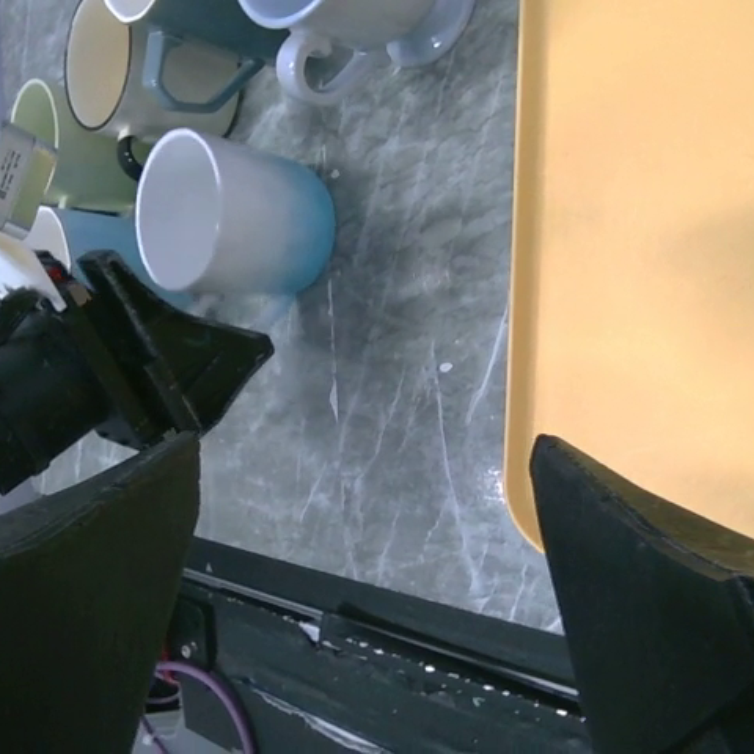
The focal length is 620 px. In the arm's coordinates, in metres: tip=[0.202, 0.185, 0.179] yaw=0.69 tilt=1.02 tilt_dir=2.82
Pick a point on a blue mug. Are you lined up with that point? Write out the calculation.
Blue mug: at (220, 24)
Where the gripper would land if it went straight down: (625, 397)
Offset right in the picture: about -0.190 m
Offset up in the picture: about 0.193 m
Picture right, in the arm's axes = (cos(yaw), sin(yaw)) = (cos(0.69), sin(0.69)) = (0.771, 0.637)
Picture up, in the arm's axes = (-sin(yaw), cos(yaw)) = (-0.637, 0.771)
Move = offset right * picture right + offset up * picture up = -0.190 * (0.771, 0.637) + 0.193 * (-0.637, 0.771) = (-0.269, 0.028) m
Goal = tip + move = (0.202, 0.185) + (-0.269, 0.028) = (-0.067, 0.213) m
Distance to move = sqrt((-0.269)^2 + 0.028^2) = 0.270 m
Lined up (within 0.02 m)? 0.270 >= 0.02, so no
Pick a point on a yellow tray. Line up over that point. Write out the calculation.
Yellow tray: at (695, 336)
Where the gripper would land if it went straight down: (625, 397)
Offset right in the picture: about 0.028 m
Offset up in the picture: about 0.028 m
Picture right, in the arm's axes = (cos(yaw), sin(yaw)) = (cos(0.69), sin(0.69)) = (0.771, 0.637)
Picture up, in the arm's axes = (-sin(yaw), cos(yaw)) = (-0.637, 0.771)
Move = offset right * picture right + offset up * picture up = 0.028 * (0.771, 0.637) + 0.028 * (-0.637, 0.771) = (0.004, 0.039) m
Goal = tip + move = (0.202, 0.185) + (0.004, 0.039) = (0.206, 0.224) m
Distance to move = sqrt(0.004^2 + 0.039^2) = 0.039 m
Already lined up (within 0.02 m)? 0.039 >= 0.02, so no
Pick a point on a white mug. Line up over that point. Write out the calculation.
White mug: at (112, 102)
Where the gripper would land if it went straight down: (625, 397)
Offset right in the picture: about -0.291 m
Offset up in the picture: about 0.174 m
Picture right, in the arm's axes = (cos(yaw), sin(yaw)) = (cos(0.69), sin(0.69)) = (0.771, 0.637)
Picture up, in the arm's axes = (-sin(yaw), cos(yaw)) = (-0.637, 0.771)
Move = offset right * picture right + offset up * picture up = -0.291 * (0.771, 0.637) + 0.174 * (-0.637, 0.771) = (-0.335, -0.051) m
Goal = tip + move = (0.202, 0.185) + (-0.335, -0.051) = (-0.133, 0.134) m
Distance to move = sqrt((-0.335)^2 + (-0.051)^2) = 0.339 m
Already lined up (within 0.02 m)? 0.339 >= 0.02, so no
